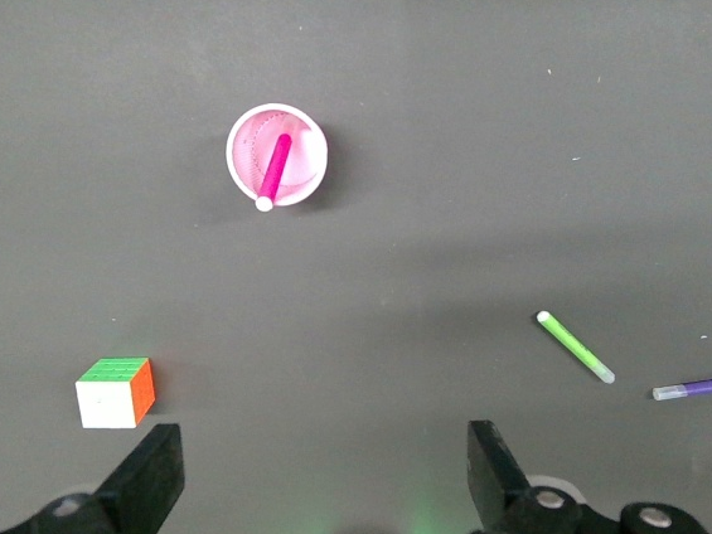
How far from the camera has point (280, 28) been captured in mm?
496

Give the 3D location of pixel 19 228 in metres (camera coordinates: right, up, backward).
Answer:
(-0.382, 0.044, -0.551)

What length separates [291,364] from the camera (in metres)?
0.603

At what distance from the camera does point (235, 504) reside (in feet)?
2.170

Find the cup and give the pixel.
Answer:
[311, 165]

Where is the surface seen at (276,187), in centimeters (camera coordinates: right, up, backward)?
(-7.2, 7.3, -44.7)

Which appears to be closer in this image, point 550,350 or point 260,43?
point 260,43

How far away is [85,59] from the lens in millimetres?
503

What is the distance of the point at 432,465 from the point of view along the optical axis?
645 mm

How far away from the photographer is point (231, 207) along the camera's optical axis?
548 mm

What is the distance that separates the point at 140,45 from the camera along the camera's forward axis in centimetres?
50.0

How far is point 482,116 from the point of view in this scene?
1.713ft

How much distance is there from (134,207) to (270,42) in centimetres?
23.4

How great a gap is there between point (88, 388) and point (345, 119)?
412 mm

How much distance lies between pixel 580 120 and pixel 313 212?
1.008ft

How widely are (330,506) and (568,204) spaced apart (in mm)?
498

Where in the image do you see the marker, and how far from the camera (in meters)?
(275, 170), 0.452 meters

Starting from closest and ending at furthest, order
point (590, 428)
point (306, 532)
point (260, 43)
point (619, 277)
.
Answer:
point (260, 43) → point (619, 277) → point (590, 428) → point (306, 532)

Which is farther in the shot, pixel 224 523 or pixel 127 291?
pixel 224 523
